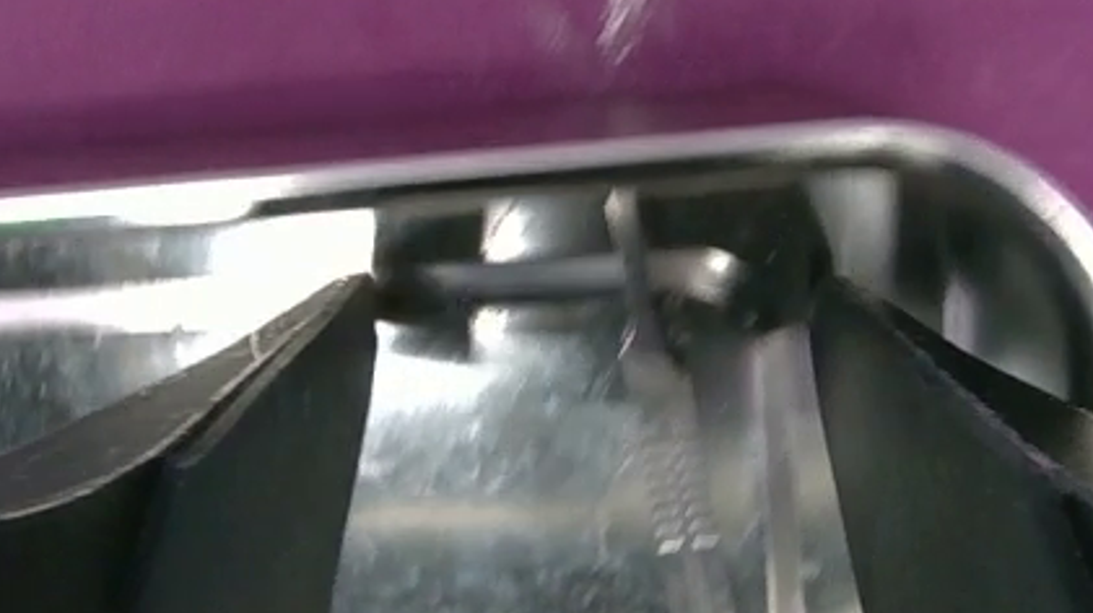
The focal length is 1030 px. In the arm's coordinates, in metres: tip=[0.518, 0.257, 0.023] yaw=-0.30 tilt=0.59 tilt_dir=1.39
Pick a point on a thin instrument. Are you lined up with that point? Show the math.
Thin instrument: at (665, 489)
Where the gripper would land: (592, 302)
Gap right in the image ≈ 0.011 m
Gap up in the image ≈ -0.033 m
Image right, in the arm's axes = (cos(yaw), sin(yaw)) = (cos(-0.30), sin(-0.30)) = (0.955, -0.296)
Image up, in the arm's axes = (-sin(yaw), cos(yaw)) = (0.296, 0.955)
Move = gap right × image right + gap up × image up = 0.011 × (0.955, -0.296) + (-0.033) × (0.296, 0.955) = (0.001, -0.035) m
Goal = tip + move = (0.518, 0.257) + (0.001, -0.035) = (0.519, 0.222) m
Distance to move = √(0.001² + (-0.035)²) = 0.035 m
Lined up (within 0.02 m)? 0.035 ≥ 0.02, so no
